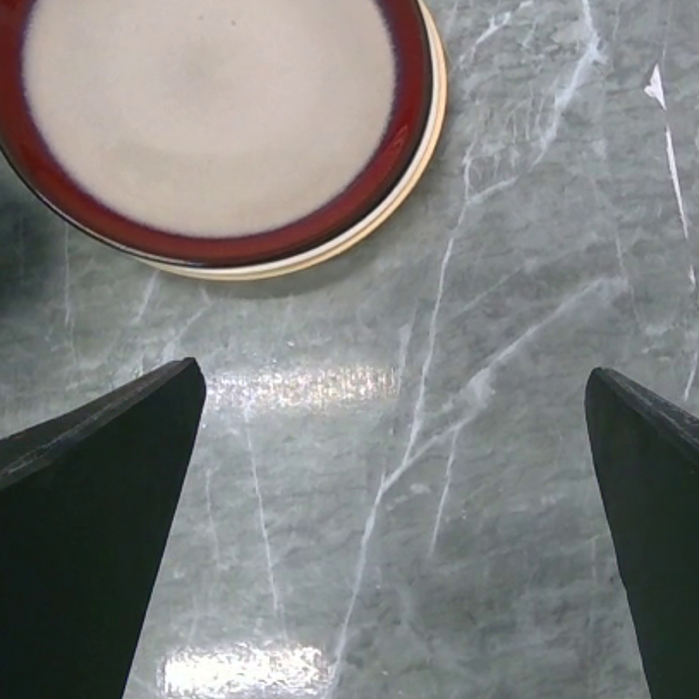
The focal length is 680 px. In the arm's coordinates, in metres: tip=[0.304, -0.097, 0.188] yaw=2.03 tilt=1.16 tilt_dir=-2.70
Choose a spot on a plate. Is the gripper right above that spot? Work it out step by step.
Plate: at (205, 64)
Where the gripper would land: (391, 439)
Error right in the image: about -0.093 m
Error up in the image: about 0.172 m
Image right, in the arm's axes = (cos(yaw), sin(yaw)) = (cos(2.03), sin(2.03)) = (-0.443, 0.896)
Image up, in the arm's axes = (-sin(yaw), cos(yaw)) = (-0.896, -0.443)
Move = error right * image right + error up * image up = -0.093 * (-0.443, 0.896) + 0.172 * (-0.896, -0.443) = (-0.113, -0.160) m
New position = tip + move = (0.304, -0.097) + (-0.113, -0.160) = (0.191, -0.257) m
Length of the move = sqrt((-0.113)^2 + (-0.160)^2) = 0.196 m
Lined up (within 0.02 m)? 0.196 >= 0.02, so no
